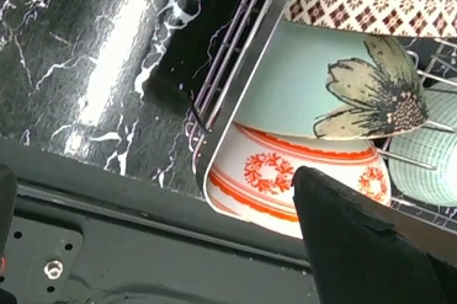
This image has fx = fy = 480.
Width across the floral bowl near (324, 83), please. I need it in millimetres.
56
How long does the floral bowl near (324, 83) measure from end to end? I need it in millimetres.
89
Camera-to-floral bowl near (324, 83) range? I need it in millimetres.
241
